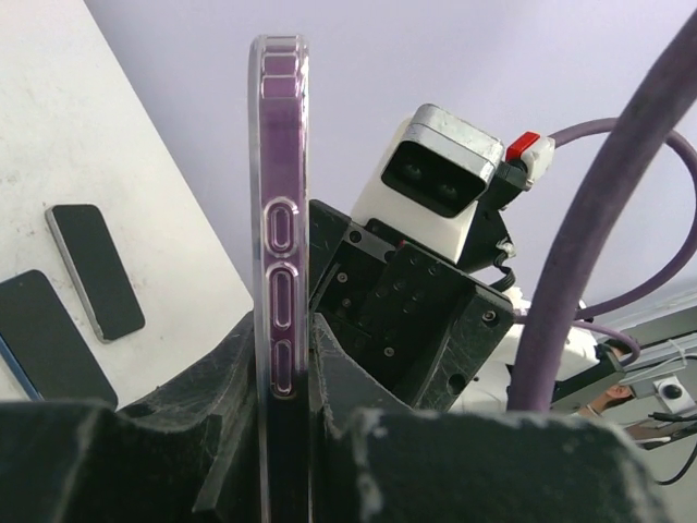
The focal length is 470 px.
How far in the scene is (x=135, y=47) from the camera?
28.40 inches

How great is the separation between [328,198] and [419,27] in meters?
0.289

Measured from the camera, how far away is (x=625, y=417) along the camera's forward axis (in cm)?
81.4

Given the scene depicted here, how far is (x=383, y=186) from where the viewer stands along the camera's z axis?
238mm

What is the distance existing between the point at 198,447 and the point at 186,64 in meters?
0.791

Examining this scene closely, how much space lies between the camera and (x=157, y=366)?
1.643ft

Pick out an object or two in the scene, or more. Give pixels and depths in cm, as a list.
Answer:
- cased phone (278,206): 8.9 cm

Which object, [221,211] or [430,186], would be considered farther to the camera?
[221,211]

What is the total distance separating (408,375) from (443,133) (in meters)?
0.114

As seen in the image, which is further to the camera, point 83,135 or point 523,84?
point 523,84

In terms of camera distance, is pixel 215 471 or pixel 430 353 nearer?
pixel 215 471

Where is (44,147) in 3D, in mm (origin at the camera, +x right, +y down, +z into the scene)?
(-319, -120, 463)

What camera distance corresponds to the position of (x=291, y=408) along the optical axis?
3.74 inches

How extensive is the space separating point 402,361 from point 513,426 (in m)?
0.208

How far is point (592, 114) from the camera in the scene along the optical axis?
2.447 feet

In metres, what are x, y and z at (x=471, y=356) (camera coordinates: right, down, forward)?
(0.055, 0.043, 0.218)

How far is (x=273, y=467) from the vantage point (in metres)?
0.095

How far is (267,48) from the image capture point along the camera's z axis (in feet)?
0.287
